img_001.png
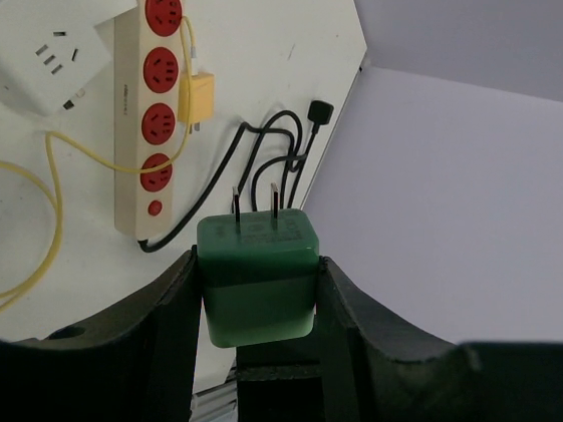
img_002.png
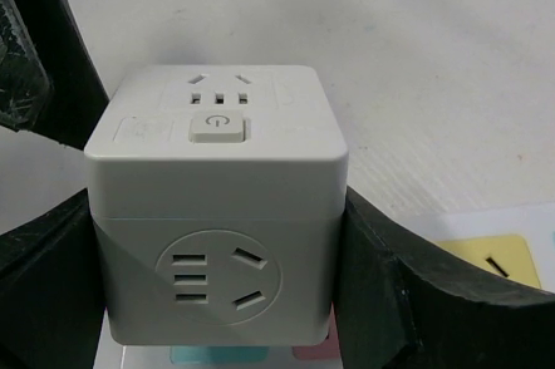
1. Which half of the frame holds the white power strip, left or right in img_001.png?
left
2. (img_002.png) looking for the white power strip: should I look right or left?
right
